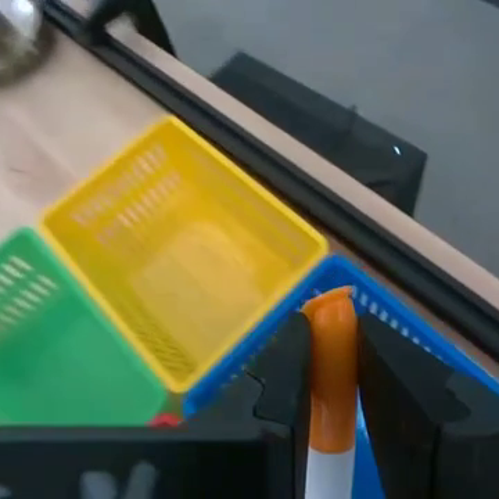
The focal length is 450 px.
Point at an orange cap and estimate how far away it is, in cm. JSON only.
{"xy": [330, 312], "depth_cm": 10.0}
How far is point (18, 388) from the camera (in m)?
0.292
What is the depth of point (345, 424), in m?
0.103
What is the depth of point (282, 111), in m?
0.820
